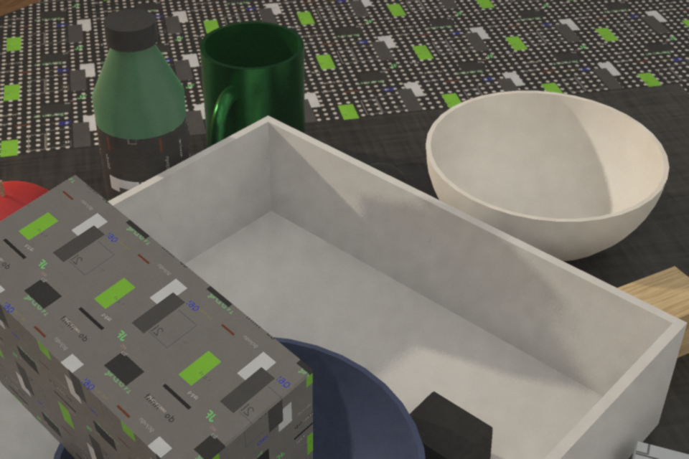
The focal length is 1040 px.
**Depth estimate for the spot at 255,331, please.**
40.9 centimetres

**Please report the distance between the lens and the bottle at 137,105.**
61.4 centimetres

**how far is the bottle at 137,105 from the mug at 252,85 in real life**
10.9 centimetres

**Which has the lower depth value, the mug at 252,85 or the spot at 30,41?**
the mug at 252,85

